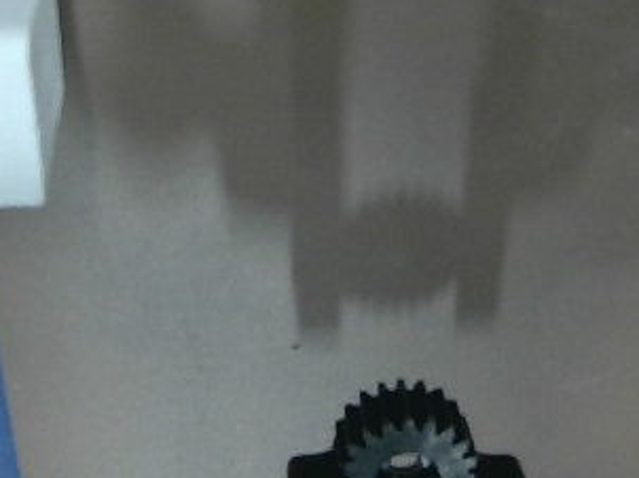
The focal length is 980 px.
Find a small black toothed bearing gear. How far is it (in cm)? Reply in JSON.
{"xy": [403, 440], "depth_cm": 14.7}
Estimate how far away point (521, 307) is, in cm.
17.3
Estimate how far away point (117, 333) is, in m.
0.17
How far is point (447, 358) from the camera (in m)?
0.18
